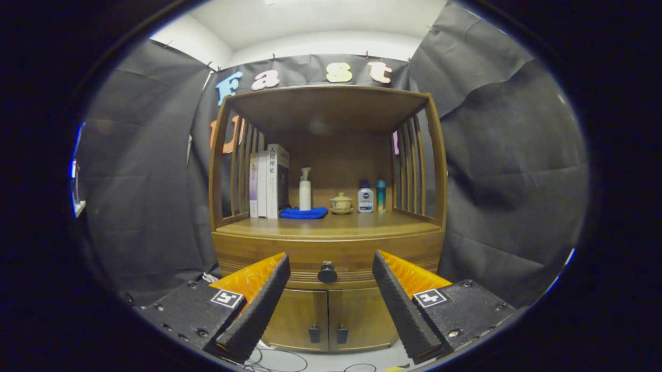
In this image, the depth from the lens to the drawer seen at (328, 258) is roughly 0.322 m.
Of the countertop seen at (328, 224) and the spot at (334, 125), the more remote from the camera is the spot at (334, 125).
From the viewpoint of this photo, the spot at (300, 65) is 0.983 m away.
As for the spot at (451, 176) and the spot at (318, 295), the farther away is the spot at (451, 176).
